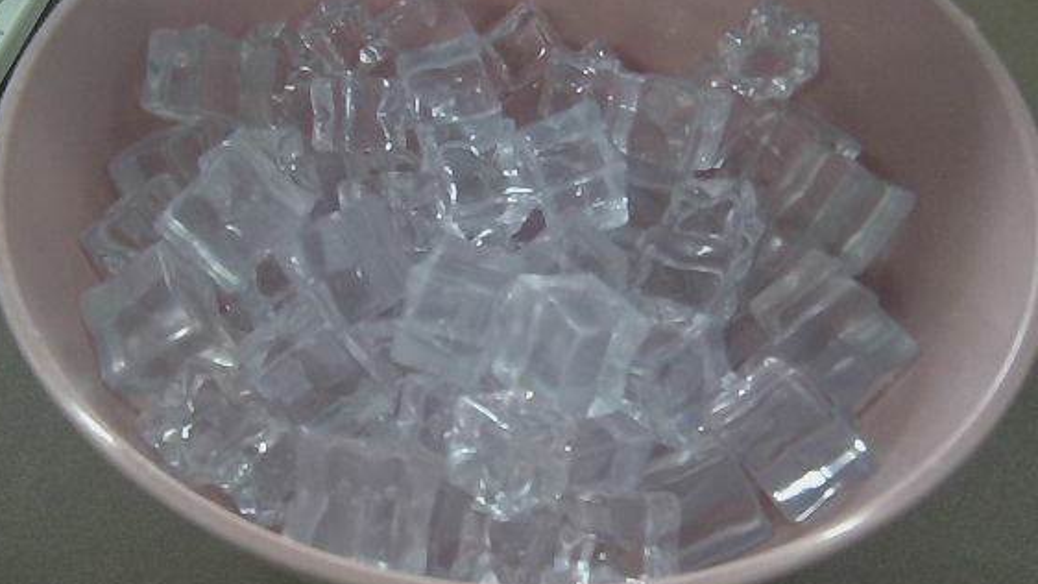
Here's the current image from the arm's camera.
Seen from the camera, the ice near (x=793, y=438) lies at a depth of 166 millimeters.
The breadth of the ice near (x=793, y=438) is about 28 millimeters.
